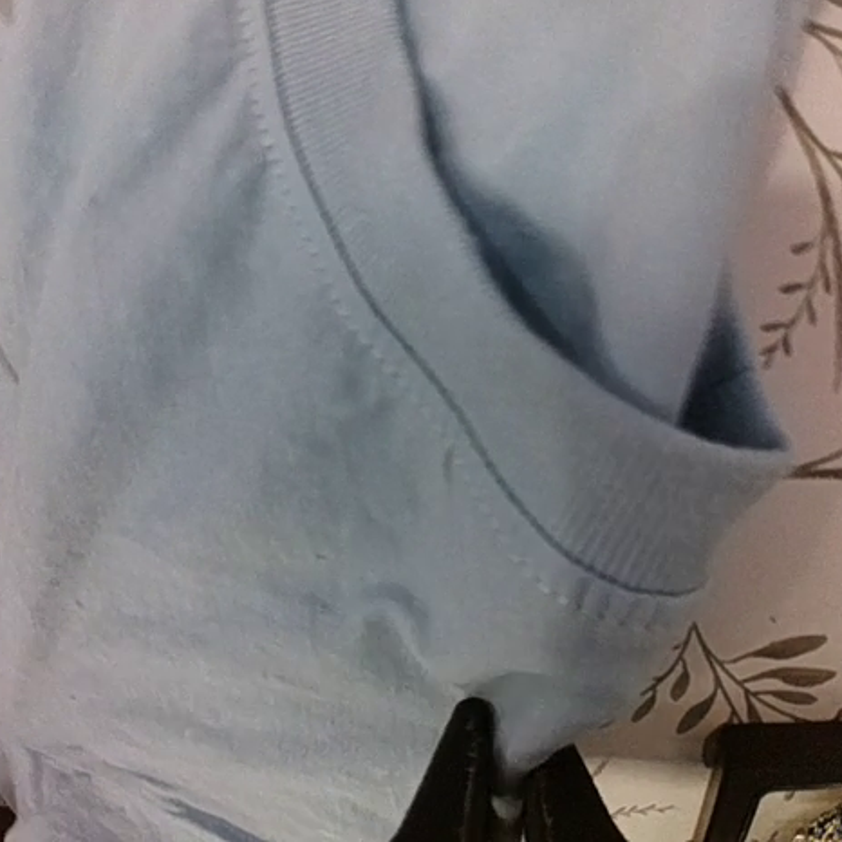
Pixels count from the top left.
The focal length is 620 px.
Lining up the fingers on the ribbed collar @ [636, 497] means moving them 2 cm to the right and 4 cm up.
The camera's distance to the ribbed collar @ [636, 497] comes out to 8 cm.
